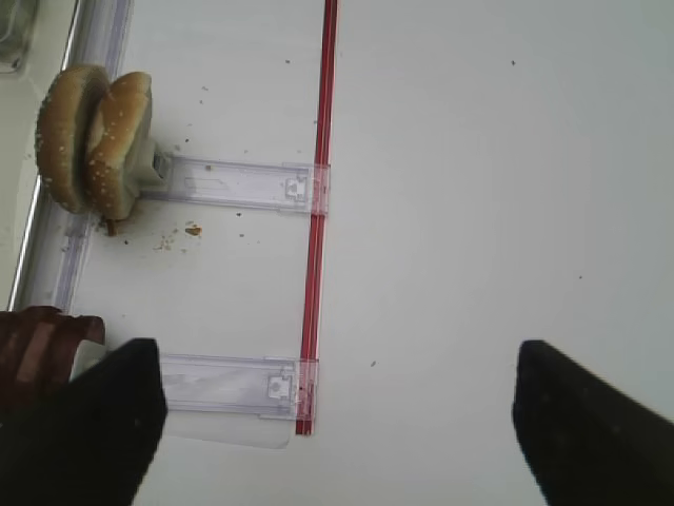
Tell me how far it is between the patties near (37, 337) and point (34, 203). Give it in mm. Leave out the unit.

104

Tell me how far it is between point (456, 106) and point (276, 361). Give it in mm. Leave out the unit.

240

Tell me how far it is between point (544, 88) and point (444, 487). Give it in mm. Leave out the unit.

313

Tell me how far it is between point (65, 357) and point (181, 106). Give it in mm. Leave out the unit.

198

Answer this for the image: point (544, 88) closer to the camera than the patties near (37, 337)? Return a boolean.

False

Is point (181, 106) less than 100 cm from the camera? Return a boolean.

True

